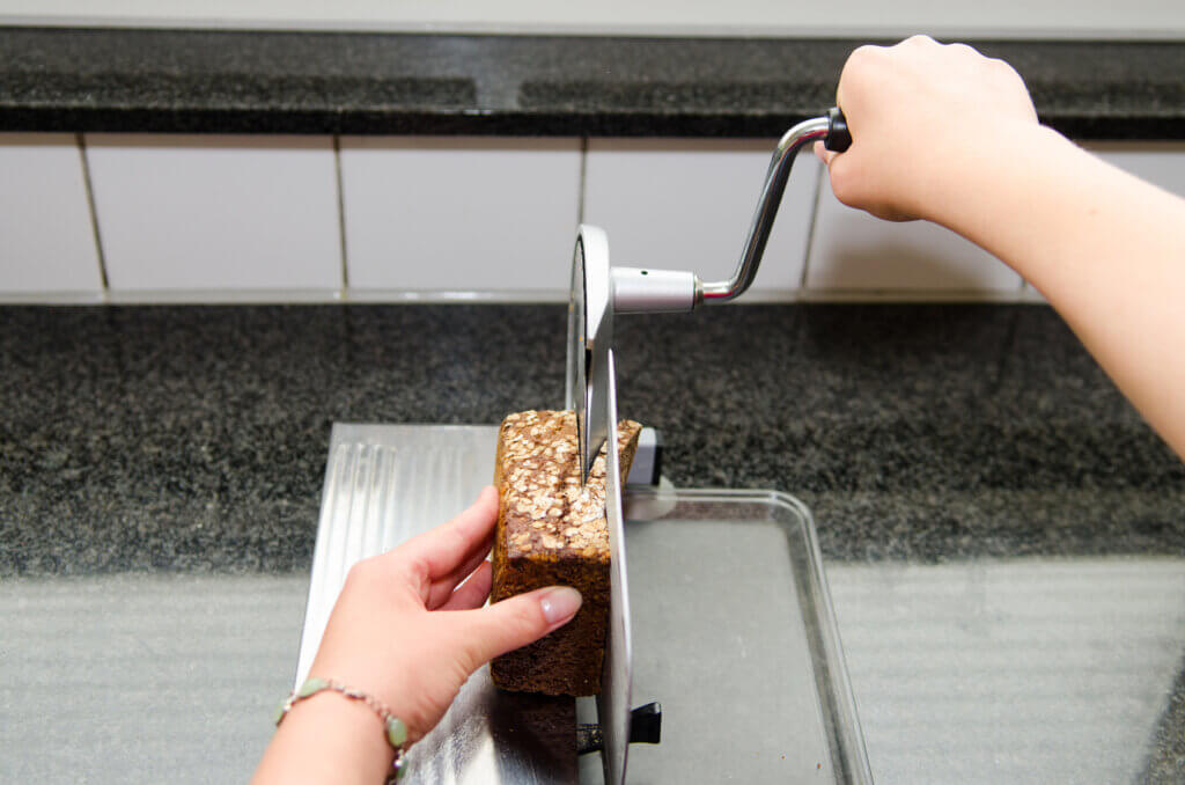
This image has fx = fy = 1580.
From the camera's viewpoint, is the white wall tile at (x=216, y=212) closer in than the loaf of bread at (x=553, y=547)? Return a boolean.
False

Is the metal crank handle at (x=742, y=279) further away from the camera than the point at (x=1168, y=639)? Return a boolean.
False

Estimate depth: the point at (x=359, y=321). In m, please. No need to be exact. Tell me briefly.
1.28 meters.

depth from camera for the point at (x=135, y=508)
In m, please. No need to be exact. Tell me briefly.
Around 1.04 meters.

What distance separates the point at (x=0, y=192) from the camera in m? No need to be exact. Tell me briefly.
Somewhere near 1.23 meters.

